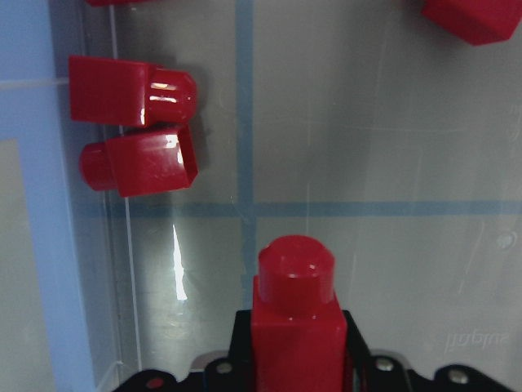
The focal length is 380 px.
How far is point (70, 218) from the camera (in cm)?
20.0
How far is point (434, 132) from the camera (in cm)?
23.2
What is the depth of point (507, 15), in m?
0.18
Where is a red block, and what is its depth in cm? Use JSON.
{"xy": [299, 327], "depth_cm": 12.3}
